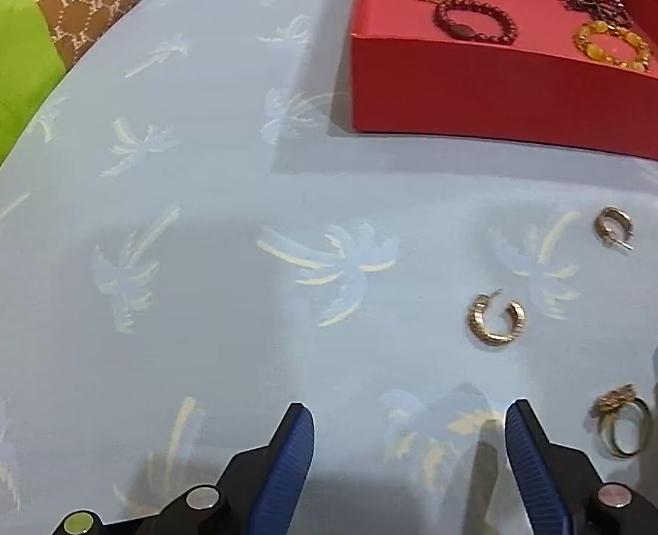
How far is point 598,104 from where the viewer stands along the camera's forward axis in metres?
0.160

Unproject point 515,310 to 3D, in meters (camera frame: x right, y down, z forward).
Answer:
(0.063, 0.014, 0.143)

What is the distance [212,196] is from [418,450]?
12.7cm

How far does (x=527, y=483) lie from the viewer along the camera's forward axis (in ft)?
0.288

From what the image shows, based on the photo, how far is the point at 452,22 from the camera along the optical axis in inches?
9.68

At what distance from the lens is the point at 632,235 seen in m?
0.157

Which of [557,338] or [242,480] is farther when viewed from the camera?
[557,338]

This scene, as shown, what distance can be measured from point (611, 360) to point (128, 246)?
19.0cm

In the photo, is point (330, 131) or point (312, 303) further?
point (330, 131)

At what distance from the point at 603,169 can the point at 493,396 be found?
12.7 centimetres

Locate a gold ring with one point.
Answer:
(621, 425)

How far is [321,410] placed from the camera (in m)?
0.132

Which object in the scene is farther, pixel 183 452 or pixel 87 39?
pixel 87 39

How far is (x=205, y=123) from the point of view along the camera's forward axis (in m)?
0.210

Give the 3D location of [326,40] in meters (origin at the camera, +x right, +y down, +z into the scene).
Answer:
(-0.006, -0.138, 0.250)

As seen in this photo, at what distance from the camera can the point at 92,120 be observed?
22.5cm

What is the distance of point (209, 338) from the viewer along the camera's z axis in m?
0.147

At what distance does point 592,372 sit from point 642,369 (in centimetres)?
2.1

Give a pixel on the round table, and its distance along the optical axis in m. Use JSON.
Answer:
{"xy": [188, 294], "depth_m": 0.157}
